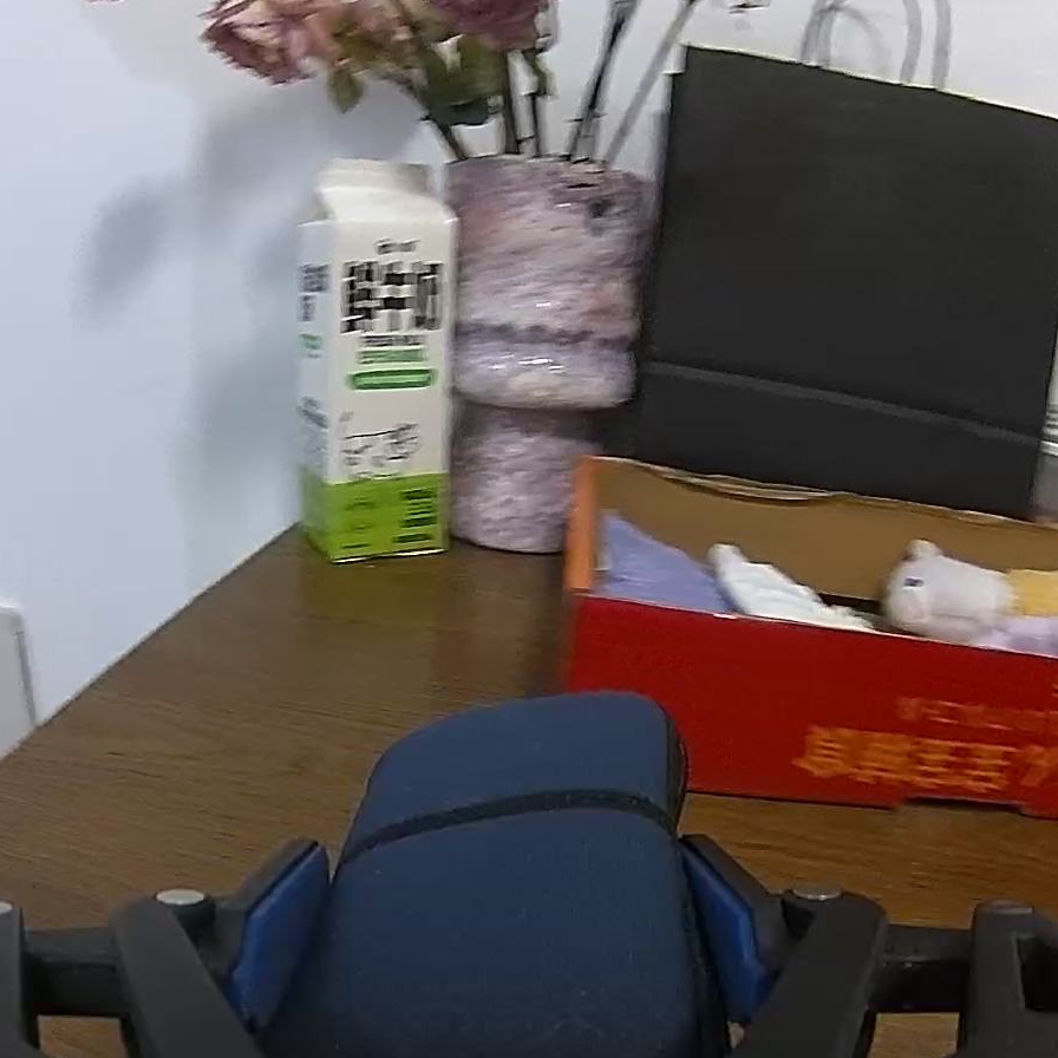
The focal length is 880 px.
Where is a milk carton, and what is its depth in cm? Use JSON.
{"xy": [377, 241], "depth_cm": 44.1}
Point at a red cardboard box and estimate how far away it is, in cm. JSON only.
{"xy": [784, 710], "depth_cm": 28.9}
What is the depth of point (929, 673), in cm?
27.5
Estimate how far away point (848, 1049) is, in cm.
6.7
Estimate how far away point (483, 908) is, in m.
0.12
